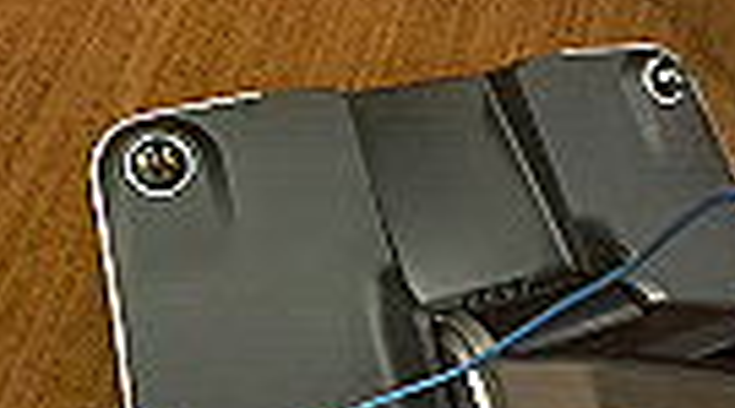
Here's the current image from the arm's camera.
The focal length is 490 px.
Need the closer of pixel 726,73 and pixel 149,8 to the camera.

pixel 149,8

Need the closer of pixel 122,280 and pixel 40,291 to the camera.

pixel 122,280

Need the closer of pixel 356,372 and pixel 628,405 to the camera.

pixel 628,405

